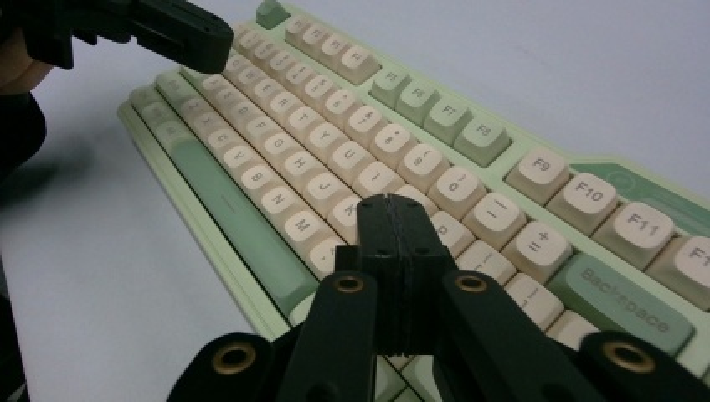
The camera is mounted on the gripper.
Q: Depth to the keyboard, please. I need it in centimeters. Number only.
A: 18.4
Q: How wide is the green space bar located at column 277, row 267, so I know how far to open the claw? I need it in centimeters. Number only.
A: 1.7
